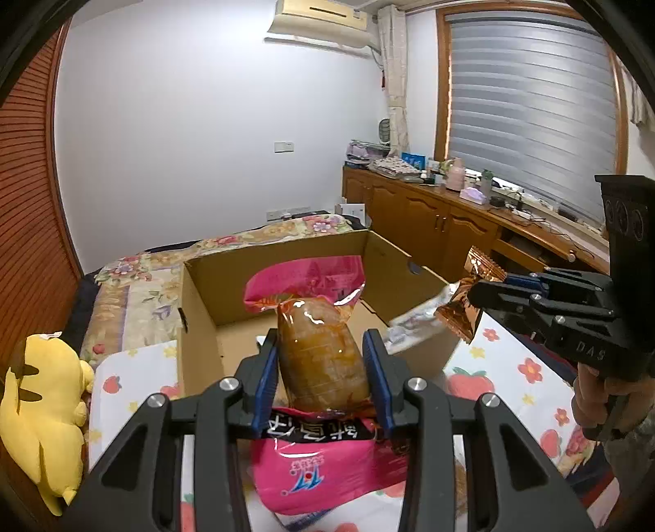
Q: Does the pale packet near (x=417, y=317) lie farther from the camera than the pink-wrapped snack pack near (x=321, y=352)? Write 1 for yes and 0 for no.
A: 1
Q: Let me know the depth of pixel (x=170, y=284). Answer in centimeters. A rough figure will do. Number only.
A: 93
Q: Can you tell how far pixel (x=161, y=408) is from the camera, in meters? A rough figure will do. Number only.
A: 0.06
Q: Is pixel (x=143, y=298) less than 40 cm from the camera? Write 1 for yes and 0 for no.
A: 0
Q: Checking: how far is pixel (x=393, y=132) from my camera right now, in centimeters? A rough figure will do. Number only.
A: 188
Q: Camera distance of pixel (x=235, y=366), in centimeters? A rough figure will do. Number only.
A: 31
